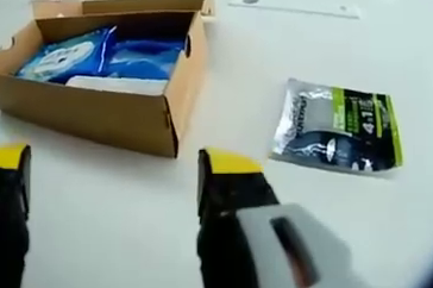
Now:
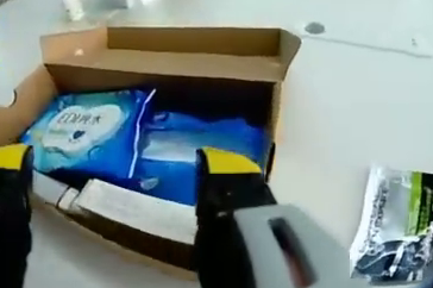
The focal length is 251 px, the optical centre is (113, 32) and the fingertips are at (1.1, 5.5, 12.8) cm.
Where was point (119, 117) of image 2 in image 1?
[91, 46]
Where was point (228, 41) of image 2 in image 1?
[172, 2]
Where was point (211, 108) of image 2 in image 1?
[153, 34]
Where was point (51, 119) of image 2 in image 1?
[40, 60]
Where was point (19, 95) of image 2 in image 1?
[16, 42]
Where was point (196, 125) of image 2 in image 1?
[144, 43]
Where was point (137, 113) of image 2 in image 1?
[103, 39]
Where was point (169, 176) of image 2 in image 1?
[127, 68]
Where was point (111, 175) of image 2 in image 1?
[86, 72]
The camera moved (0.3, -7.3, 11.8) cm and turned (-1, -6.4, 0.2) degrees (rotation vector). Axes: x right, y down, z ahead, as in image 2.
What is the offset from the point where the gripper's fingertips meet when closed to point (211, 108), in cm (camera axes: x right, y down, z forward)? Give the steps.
In image 1: (153, 34)
Lens distortion: too large to triangulate
Estimated depth ≈ 21.4 cm
Right of the camera ≈ 9.1 cm
Down from the camera ≈ 7.1 cm
From the fingertips = (right, down, depth) - fingertips = (9.1, 7.1, 21.4) - (1.1, 5.5, 12.8) = (8.0, 1.6, 8.6) cm
Between the fingers? no
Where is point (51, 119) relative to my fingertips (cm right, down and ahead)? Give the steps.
In image 1: (40, 60)
Lens distortion: too large to triangulate
Estimated depth ≈ 30.3 cm
Right of the camera ≈ -7.9 cm
Down from the camera ≈ 11.2 cm
From the fingertips = (right, down, depth) - fingertips = (-7.9, 11.2, 30.3) - (1.1, 5.5, 12.8) = (-9.0, 5.7, 17.5) cm
Between the fingers? no
